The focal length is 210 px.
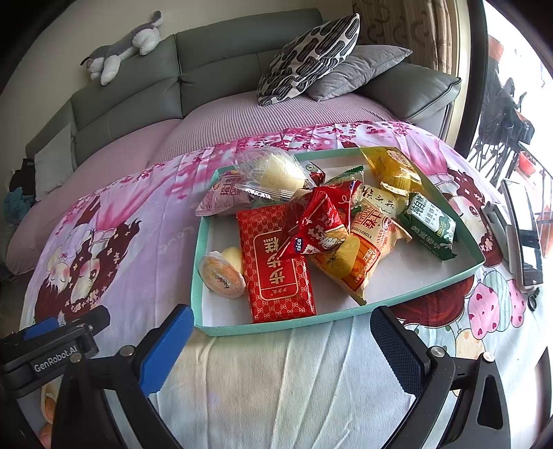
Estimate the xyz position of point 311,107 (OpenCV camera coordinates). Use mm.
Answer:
(84, -370, 489)

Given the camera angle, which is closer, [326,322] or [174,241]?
[326,322]

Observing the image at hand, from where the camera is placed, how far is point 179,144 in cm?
48.2

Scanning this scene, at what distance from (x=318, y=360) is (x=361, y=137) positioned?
41.1 cm

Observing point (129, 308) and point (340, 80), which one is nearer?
point (129, 308)

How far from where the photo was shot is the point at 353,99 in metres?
0.518

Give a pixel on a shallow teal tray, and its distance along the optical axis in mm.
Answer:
[277, 328], 161 mm

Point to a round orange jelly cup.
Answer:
(221, 276)

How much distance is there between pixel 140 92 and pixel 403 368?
130.1 cm

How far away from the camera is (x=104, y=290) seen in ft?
0.707

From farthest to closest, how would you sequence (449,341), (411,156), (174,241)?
(411,156) > (174,241) > (449,341)

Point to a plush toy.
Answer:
(121,52)

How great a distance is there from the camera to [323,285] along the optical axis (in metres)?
0.191

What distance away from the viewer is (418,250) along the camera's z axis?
7.77 inches

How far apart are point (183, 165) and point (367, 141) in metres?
0.375

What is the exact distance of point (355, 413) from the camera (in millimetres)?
118

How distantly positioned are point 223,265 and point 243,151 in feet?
0.923

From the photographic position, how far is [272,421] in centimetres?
12.2

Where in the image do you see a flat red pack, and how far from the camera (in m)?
(277,266), 0.182 m

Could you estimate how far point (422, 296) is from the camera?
0.166 m

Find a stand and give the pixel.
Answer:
(500, 230)

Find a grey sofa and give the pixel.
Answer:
(225,62)

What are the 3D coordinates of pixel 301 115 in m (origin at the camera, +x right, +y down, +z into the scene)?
(0.053, -0.326, 0.469)
